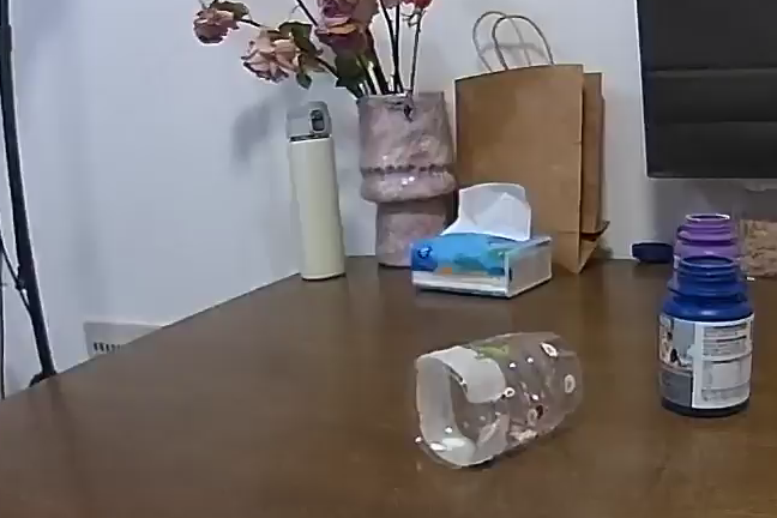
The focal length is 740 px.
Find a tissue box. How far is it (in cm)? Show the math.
Pixel: (456, 261)
Edge pixels: (410, 262), (551, 267)
Size in pixels = √((551 − 410)² + (267 − 262)²) = 141 px
True size ≈ 16.3 cm
Distance from the camera = focal length × true size ÷ size in pixels = 740 × 16.3 ÷ 141 = 85.5 cm
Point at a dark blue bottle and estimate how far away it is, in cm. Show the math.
Pixel: (710, 311)
Edge pixels: (705, 256), (705, 415)
Size in pixels = 415 − 256 = 159 px
True size ≈ 10.3 cm
Distance from the camera = focal length × true size ÷ size in pixels = 740 × 10.3 ÷ 159 = 47.9 cm
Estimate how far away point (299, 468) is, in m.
0.434
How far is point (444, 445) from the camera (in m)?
0.437
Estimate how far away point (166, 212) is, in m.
1.292
